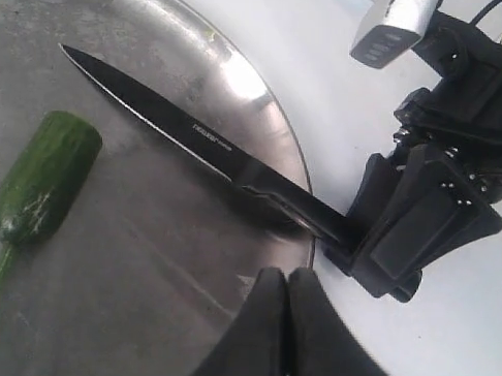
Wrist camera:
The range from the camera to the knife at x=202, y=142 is 26.5 cm.
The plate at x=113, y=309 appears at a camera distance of 22.9 cm.
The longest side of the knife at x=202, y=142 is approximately 18.2 cm.
